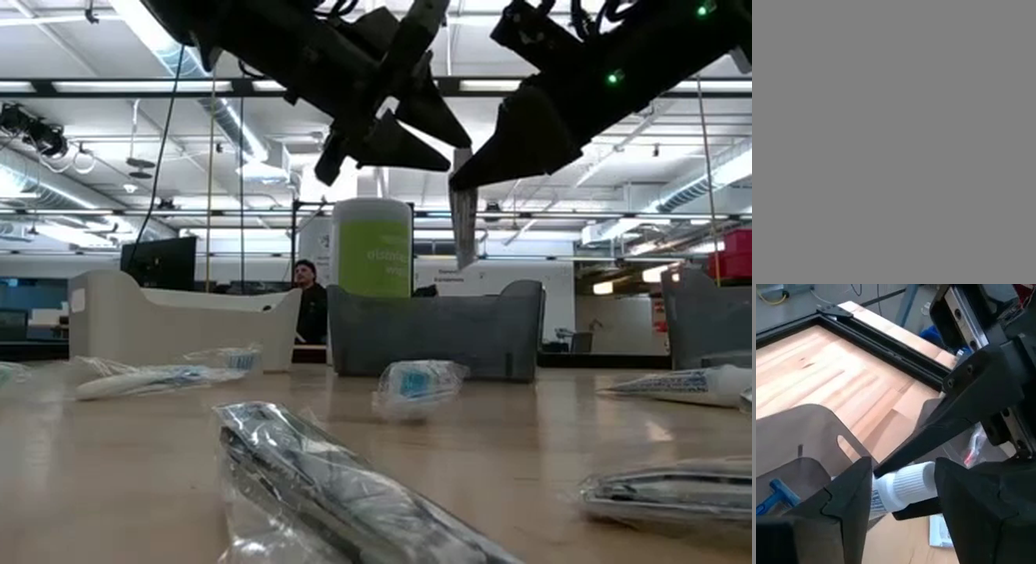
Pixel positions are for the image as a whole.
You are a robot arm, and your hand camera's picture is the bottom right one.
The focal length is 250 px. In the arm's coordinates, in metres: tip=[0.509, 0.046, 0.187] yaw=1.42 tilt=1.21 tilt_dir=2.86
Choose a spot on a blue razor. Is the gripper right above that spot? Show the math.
Blue razor: pixel (777, 499)
Going straight down, the gripper lands at: (900, 478)
Error right in the picture ≈ -0.067 m
Error up in the picture ≈ 0.070 m (measured in the arm's xy plane; from this camera angle, the point appears below the landing spot)
Picture right, in the arm's axes = (cos(yaw), sin(yaw)) = (cos(1.42), sin(1.42)) = (0.150, 0.989)
Picture up, in the arm's axes = (-sin(yaw), cos(yaw)) = (-0.989, 0.150)
Move = error right · picture right + error up · picture up = -0.067 · (0.150, 0.989) + 0.070 · (-0.989, 0.150) = (-0.079, -0.056) m
Target = tip + move = (0.509, 0.046) + (-0.079, -0.056) = (0.430, -0.010) m
Length of the move = √((-0.079)² + (-0.056)²) = 0.097 m
Lined up (within 0.02 m)? 0.097 ≥ 0.02, so no
